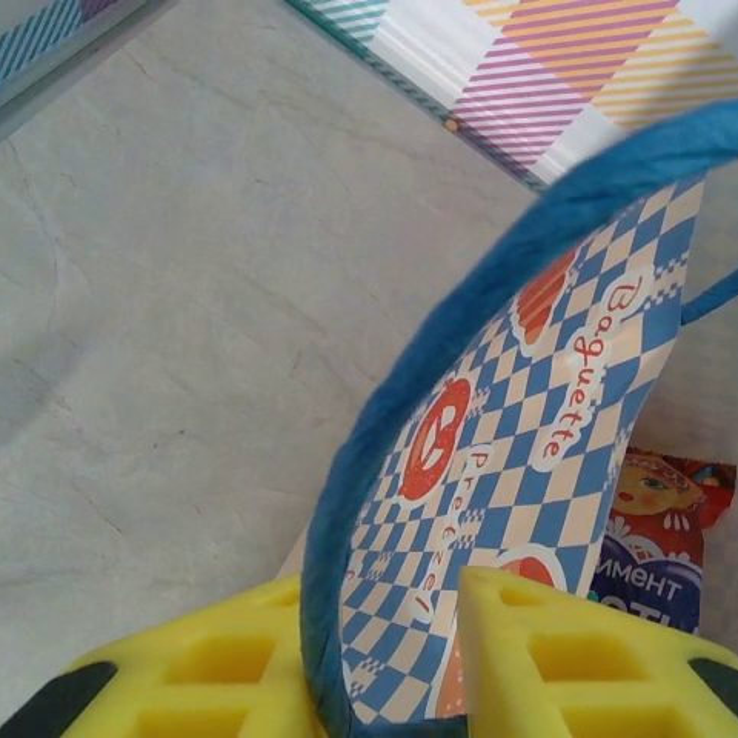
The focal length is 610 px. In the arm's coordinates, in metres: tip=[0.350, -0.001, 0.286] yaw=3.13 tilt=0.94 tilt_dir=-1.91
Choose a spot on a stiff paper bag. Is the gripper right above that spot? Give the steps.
Stiff paper bag: at (528, 446)
Where the gripper would land: (192, 628)
Offset right in the picture ~ 0.050 m
Offset up in the picture ~ 0.039 m
Picture right, in the arm's axes = (cos(yaw), sin(yaw)) = (cos(3.13), sin(3.13)) = (-1.000, 0.012)
Picture up, in the arm's axes = (-sin(yaw), cos(yaw)) = (-0.012, -1.000)
Move = offset right * picture right + offset up * picture up = 0.050 * (-1.000, 0.012) + 0.039 * (-0.012, -1.000) = (-0.050, -0.038) m
New position = tip + move = (0.350, -0.001) + (-0.050, -0.038) = (0.300, -0.039) m
Distance to move = sqrt((-0.050)**2 + (-0.038)**2) = 0.063 m
Lined up (within 0.02 m)? 0.063 >= 0.02, so no
